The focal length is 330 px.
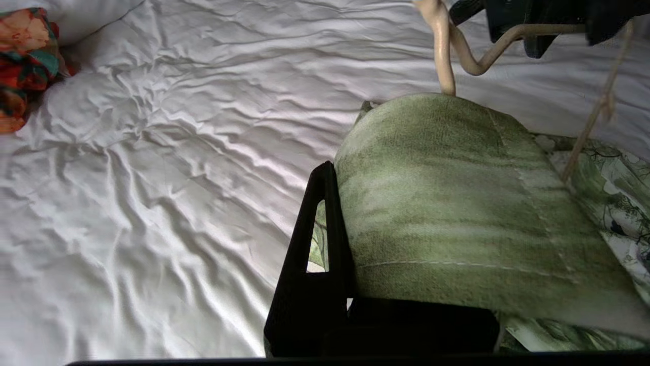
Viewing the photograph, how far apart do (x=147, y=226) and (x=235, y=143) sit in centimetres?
17.8

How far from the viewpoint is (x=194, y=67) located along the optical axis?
627mm

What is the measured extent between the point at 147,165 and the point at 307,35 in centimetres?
36.8

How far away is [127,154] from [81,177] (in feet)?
0.267

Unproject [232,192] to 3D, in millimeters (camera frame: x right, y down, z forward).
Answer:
(-135, 6, 482)

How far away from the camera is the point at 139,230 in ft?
1.547

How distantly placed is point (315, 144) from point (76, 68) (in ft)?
1.896

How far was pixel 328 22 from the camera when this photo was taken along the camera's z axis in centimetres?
63.0

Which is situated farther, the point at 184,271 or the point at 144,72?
the point at 144,72

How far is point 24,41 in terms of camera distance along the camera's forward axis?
62.1 centimetres

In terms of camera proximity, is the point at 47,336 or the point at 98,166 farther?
the point at 98,166

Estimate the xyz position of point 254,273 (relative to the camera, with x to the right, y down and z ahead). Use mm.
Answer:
(-88, 105, 412)

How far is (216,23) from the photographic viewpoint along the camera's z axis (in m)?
0.680

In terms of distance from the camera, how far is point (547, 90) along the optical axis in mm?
485

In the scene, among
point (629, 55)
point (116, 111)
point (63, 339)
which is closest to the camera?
point (63, 339)

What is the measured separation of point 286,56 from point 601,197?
521mm

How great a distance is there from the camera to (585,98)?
0.472 metres

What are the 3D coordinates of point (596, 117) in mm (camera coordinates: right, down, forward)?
(379, -100, 457)

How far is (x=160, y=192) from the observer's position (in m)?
0.498

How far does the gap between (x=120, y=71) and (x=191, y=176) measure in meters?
0.345

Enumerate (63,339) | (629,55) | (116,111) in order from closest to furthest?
(63,339) → (629,55) → (116,111)

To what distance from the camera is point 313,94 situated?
544 millimetres
